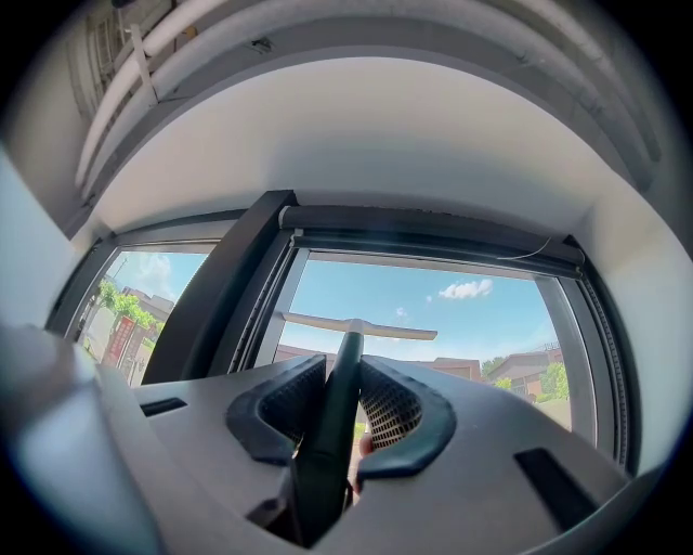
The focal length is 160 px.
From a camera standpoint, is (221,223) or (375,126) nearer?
(375,126)

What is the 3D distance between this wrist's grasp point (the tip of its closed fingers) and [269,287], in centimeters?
17.5

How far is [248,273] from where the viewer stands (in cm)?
23.3

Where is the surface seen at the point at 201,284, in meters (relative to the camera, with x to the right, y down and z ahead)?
(-0.210, 0.015, 0.199)

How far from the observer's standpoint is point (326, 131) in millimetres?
250

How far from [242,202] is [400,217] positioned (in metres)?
0.42

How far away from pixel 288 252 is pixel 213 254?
13.2 cm

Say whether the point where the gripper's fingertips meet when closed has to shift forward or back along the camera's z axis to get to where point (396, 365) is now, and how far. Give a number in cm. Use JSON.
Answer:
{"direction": "back", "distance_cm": 2.0}

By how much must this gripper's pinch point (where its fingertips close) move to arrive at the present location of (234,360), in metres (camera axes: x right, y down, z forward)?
(-0.127, 0.053, 0.060)

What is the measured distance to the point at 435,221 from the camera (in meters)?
0.27

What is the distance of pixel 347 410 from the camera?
0.253 ft

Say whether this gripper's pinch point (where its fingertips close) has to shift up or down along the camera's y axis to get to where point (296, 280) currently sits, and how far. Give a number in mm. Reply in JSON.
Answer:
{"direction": "up", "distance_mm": 42}

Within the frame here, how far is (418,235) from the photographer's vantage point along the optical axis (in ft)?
0.89

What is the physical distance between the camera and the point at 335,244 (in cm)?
28.7

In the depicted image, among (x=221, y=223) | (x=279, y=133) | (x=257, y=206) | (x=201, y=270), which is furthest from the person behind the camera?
(x=221, y=223)

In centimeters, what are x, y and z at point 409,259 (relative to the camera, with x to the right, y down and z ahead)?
(12.2, -2.7, 28.4)

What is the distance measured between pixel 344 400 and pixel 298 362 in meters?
0.04

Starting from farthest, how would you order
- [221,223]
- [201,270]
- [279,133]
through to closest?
1. [221,223]
2. [279,133]
3. [201,270]

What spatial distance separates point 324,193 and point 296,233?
5.30 inches

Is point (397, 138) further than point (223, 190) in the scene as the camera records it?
No

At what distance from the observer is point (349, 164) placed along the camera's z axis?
298mm

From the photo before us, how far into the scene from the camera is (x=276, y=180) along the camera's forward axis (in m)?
0.34

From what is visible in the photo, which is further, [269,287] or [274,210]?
[274,210]

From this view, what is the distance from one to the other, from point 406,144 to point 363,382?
366 millimetres

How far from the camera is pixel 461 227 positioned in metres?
0.26

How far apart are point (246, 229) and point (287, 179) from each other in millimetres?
160

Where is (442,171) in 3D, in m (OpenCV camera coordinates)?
(0.204, -0.211, 0.273)
